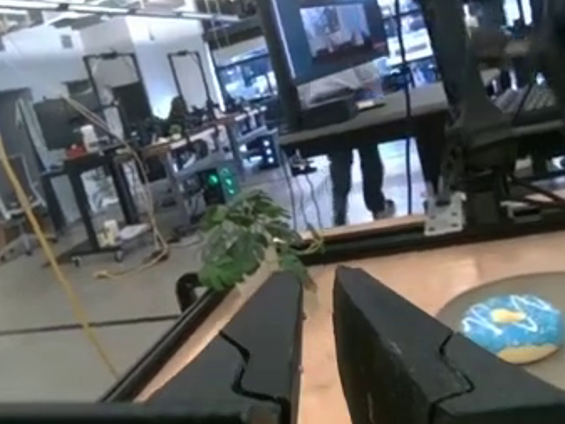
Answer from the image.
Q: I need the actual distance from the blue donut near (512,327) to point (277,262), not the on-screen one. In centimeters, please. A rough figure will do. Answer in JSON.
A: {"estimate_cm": 32}
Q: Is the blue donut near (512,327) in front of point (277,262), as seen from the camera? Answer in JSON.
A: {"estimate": true}
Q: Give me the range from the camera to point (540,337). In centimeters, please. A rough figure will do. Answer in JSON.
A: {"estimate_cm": 45}
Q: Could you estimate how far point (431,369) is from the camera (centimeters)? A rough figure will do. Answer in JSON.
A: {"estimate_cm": 7}
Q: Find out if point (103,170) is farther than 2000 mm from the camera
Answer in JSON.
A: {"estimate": true}
